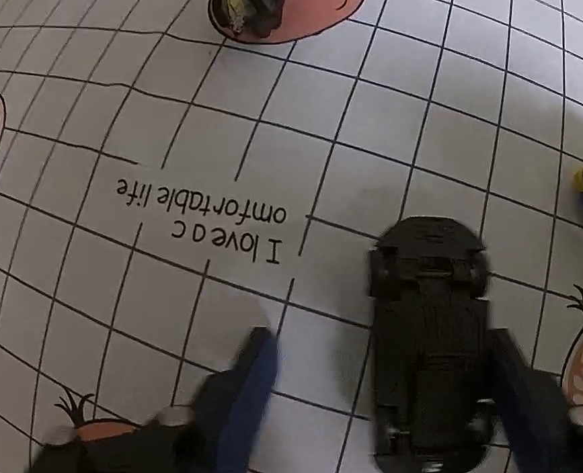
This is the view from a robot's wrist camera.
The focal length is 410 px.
(1) I'd like the distance from the camera to the point at (530, 263). Use mm. Format: JSON
Solution: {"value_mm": 130}
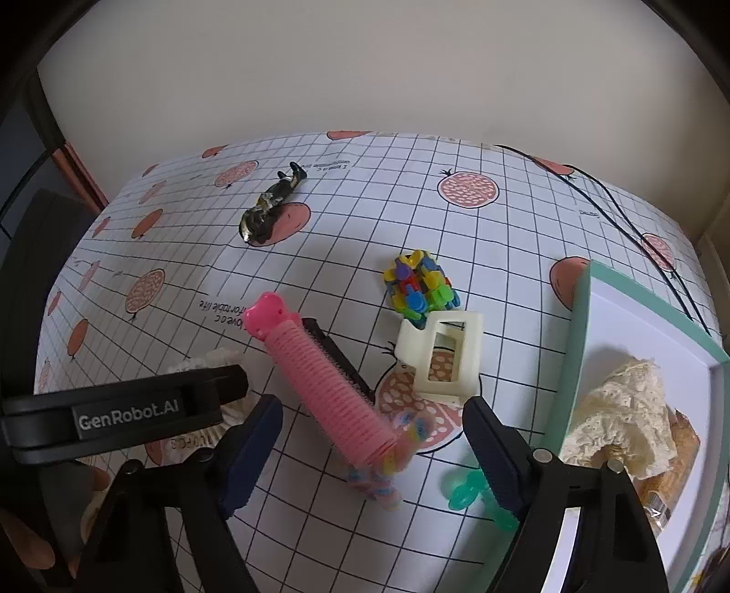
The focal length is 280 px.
(2) I'd like the distance from the camera to the point at (394, 400). Use mm. Format: JSON
Solution: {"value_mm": 167}
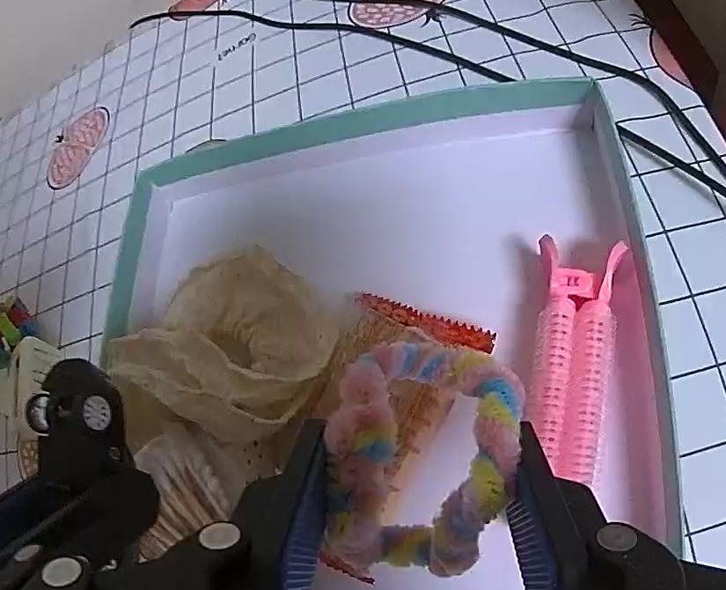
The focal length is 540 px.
(3) I'd like the distance from the camera to the point at (311, 0). Use mm. Format: JSON
Solution: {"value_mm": 326}
